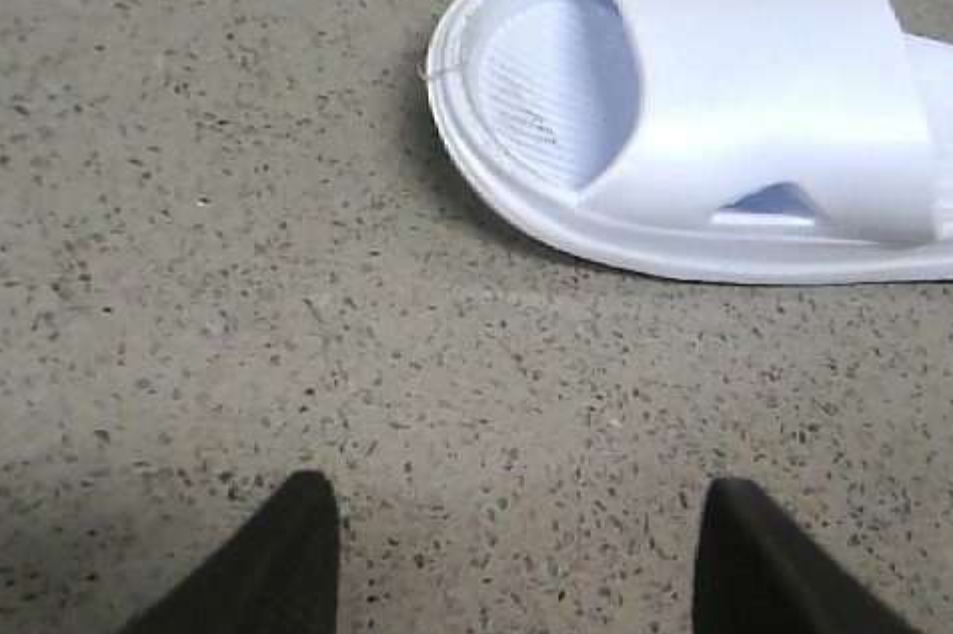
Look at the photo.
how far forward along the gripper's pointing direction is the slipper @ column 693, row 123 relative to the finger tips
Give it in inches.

Still 5.5 inches.

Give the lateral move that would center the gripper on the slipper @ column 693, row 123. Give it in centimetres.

Estimate: 4.3 centimetres to the right.

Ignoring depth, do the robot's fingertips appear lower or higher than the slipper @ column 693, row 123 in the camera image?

In the camera image, the robot's fingertips appear lower than the slipper @ column 693, row 123.

